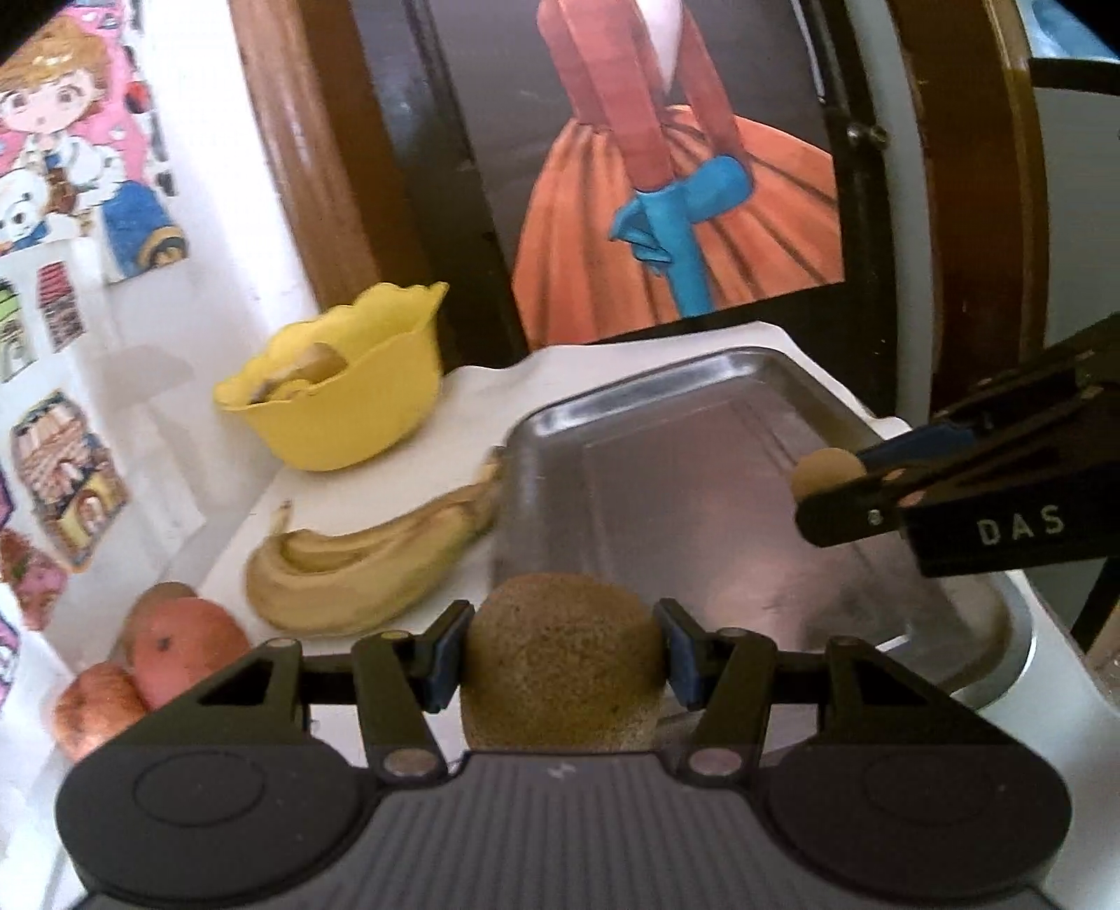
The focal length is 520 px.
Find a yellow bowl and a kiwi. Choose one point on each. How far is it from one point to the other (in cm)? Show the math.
Yellow bowl: at (348, 418), depth ≈ 36.2 cm
Kiwi: at (565, 655), depth ≈ 11.2 cm
Difference in the image plane ≈ 18.4 cm
Depth difference = 36.2 − 11.2 = 25.0 cm
Straight-line distance = √(difference in the image plane² + depth difference²) = √(18.4² + 25.0²) = 31.0 cm
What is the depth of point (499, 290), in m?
0.724
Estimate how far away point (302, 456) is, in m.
0.382
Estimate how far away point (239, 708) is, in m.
0.064
